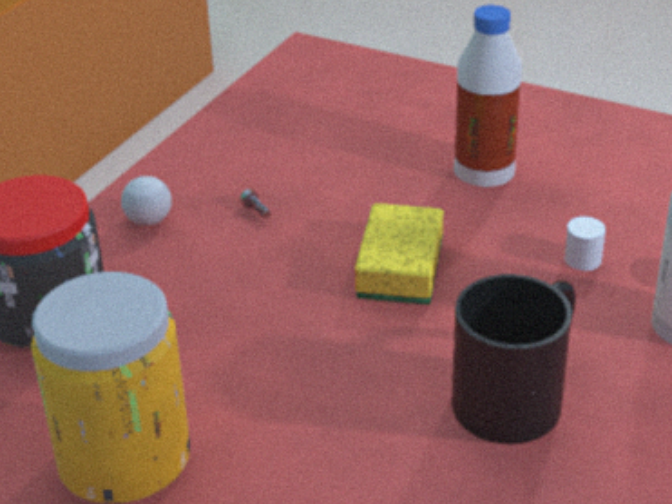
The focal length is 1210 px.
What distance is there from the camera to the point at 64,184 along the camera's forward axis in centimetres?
87.9

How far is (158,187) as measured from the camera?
98.7 centimetres

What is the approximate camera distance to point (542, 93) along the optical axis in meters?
1.172

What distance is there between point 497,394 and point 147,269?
32.2cm

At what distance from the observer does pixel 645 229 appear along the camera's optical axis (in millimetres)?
984

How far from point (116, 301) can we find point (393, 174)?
1.278ft

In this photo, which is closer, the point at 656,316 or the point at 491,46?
the point at 656,316

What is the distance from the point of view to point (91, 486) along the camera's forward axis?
29.67 inches

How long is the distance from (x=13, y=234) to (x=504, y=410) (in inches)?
13.71

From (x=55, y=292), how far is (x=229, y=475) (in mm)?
161

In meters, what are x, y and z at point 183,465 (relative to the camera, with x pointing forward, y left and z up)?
(0.780, 0.096, -0.134)

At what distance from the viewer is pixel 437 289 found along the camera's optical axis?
0.929m

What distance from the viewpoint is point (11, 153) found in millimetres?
2359

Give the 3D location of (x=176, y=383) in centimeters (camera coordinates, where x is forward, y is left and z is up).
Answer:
(74.5, 9.6, -7.9)

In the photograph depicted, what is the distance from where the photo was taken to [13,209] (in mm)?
854
